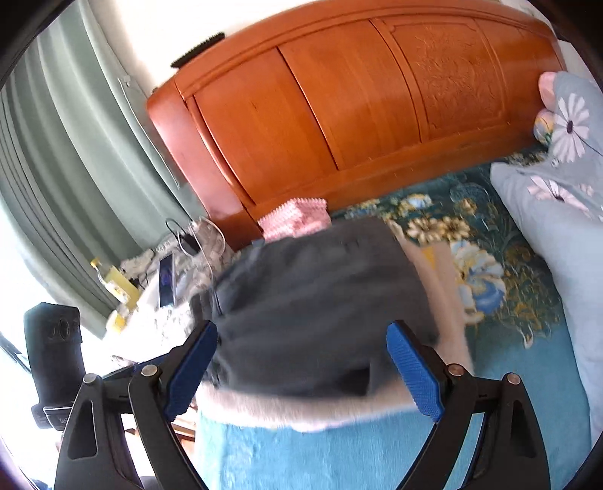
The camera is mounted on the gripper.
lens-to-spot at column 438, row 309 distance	16.3 cm.
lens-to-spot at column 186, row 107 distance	47.6 cm.
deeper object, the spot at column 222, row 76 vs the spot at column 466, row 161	The spot at column 466, row 161.
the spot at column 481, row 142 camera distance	48.1 cm.
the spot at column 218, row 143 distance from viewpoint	53.8 cm.
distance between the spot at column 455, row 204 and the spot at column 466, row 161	21.3 cm.
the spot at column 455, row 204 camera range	46.6 cm.
